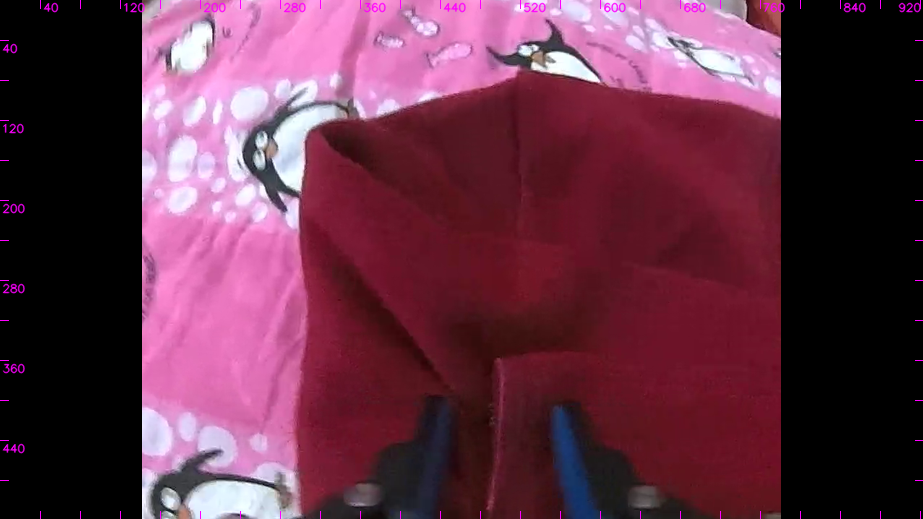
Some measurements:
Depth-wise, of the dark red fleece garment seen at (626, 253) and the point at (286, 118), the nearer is the dark red fleece garment seen at (626, 253).
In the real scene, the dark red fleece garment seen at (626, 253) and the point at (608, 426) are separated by 0.05 m, point to point.
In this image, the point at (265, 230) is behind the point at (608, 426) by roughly 0.05 m.
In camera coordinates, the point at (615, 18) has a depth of 0.20 m.
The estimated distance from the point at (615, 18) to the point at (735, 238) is 0.14 m.
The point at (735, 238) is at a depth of 0.13 m.
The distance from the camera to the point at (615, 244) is 0.13 m.
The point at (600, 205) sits 0.13 m from the camera.
